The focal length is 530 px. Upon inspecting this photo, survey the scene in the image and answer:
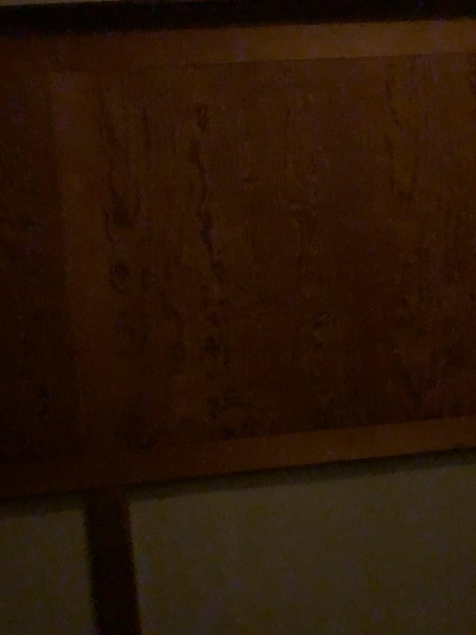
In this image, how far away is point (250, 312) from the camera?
5.20 ft

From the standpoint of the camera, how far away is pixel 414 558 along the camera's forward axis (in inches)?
66.6

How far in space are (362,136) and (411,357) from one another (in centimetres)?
69

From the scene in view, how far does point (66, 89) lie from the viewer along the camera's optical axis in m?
1.51

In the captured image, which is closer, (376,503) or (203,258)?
(203,258)

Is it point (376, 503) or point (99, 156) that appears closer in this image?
point (99, 156)

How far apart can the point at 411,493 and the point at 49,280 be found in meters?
1.29

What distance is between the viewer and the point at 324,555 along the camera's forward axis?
5.45ft

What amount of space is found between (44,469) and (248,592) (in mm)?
725

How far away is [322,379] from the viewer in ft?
5.30

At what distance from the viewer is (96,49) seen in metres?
1.52

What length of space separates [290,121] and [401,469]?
1126 millimetres

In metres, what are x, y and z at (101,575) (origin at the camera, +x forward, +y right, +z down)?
(1.56, -0.40, 0.77)

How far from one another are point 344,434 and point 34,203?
3.73ft

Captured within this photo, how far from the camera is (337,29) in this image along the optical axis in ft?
5.18

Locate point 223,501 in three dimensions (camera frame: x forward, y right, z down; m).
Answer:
(1.62, -0.04, 0.58)

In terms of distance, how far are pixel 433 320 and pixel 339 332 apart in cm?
30

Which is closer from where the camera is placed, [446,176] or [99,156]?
[99,156]

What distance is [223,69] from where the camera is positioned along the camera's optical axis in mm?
1558

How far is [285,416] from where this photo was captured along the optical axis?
1.61 m

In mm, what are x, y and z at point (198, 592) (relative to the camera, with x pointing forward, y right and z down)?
(1618, -117, 858)
